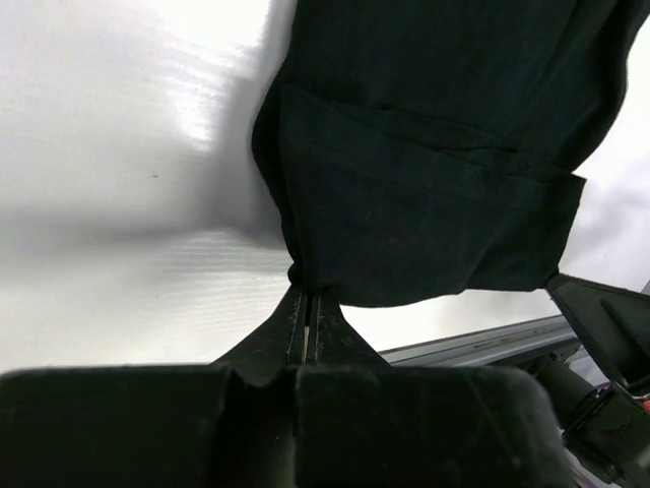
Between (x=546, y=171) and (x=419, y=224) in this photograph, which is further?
(x=546, y=171)

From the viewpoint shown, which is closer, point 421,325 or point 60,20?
point 60,20

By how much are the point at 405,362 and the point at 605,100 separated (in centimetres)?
22.1

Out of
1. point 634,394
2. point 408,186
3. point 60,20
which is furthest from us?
point 634,394

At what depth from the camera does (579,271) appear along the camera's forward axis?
1.359ft

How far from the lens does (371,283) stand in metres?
0.219

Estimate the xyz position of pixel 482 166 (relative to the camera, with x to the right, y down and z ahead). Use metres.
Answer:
(0.085, -0.046, 0.217)

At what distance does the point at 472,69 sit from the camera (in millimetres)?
179

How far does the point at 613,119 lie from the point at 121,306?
29.4cm

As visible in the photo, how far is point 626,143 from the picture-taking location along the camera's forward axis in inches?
12.62

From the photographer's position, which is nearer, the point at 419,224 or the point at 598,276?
the point at 419,224

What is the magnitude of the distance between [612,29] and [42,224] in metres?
0.285

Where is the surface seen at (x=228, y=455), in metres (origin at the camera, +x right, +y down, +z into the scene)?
(-0.010, 0.021, 0.040)

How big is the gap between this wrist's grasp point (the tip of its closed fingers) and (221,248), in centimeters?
4.8

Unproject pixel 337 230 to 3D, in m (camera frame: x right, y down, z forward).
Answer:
(0.005, -0.009, 0.187)

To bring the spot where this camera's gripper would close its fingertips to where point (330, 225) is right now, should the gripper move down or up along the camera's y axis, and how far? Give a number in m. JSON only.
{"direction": "up", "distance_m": 0.027}

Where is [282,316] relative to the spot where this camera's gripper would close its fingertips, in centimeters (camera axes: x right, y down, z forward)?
(-0.6, 0.2, -4.1)

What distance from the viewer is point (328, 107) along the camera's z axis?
15.5cm

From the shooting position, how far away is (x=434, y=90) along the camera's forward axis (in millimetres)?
176

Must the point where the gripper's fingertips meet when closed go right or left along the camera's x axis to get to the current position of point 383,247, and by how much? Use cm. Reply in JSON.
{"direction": "right", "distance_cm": 3.5}

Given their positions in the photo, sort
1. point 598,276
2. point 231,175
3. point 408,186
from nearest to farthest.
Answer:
1. point 231,175
2. point 408,186
3. point 598,276

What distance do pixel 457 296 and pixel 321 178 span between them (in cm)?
18.0

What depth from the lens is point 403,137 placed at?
0.180 m

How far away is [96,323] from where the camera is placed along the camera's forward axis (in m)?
0.157

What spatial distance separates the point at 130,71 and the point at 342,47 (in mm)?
72

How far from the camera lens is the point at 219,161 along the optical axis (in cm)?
15.0
